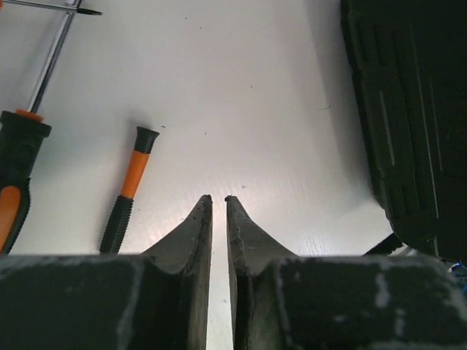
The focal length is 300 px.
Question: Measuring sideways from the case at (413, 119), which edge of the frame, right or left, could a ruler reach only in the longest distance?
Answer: left

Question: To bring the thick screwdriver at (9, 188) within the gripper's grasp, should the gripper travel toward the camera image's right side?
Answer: no

